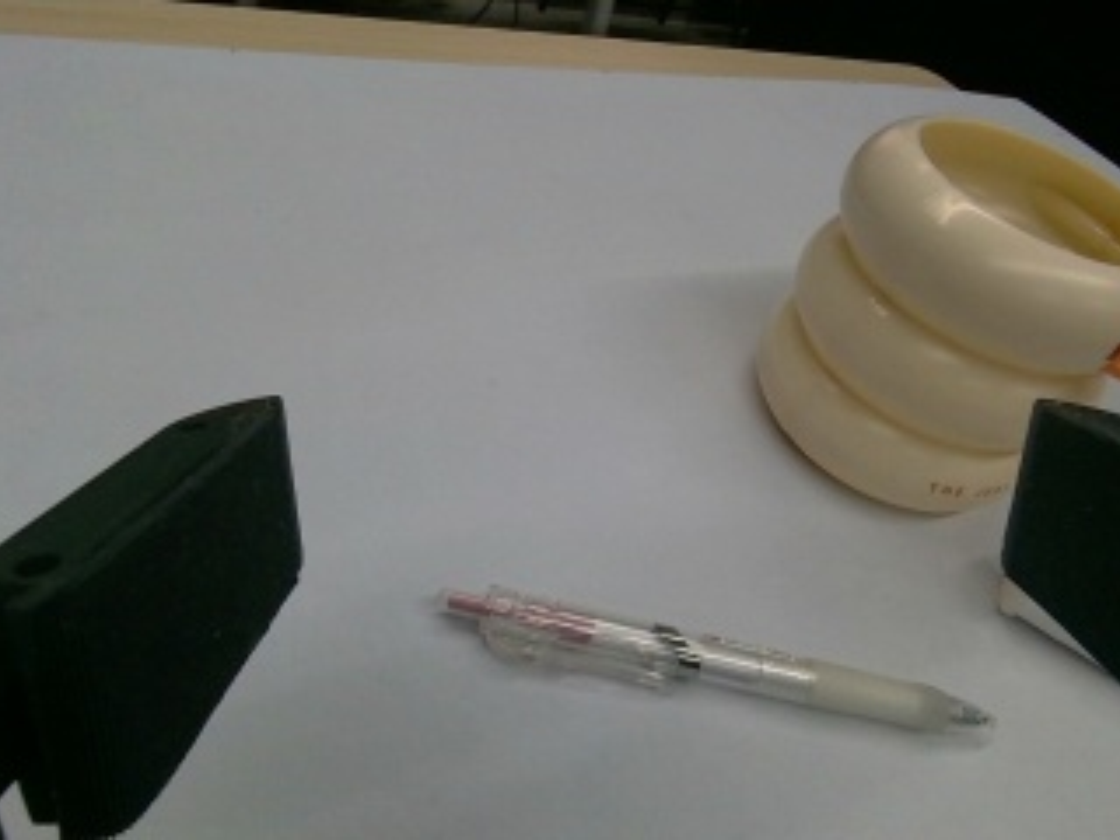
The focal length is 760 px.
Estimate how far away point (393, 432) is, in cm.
22.5
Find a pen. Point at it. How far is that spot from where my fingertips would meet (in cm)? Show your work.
Where the fingertips would meet: pixel (670, 433), depth ≈ 11.2 cm
Pen: pixel (554, 635), depth ≈ 18.6 cm
Ahead = object depth − fingertip depth = 18.6 − 11.2 = 7.4 cm
Right of the fingertips ≈ -2.2 cm
Down from the fingertips ≈ 5.1 cm
Straight-line distance = √(ahead² + right² + down²) = √(7.4² + (-2.2)² + 5.1²) = 9.3 cm
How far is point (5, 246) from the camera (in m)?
0.23
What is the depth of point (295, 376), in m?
0.23
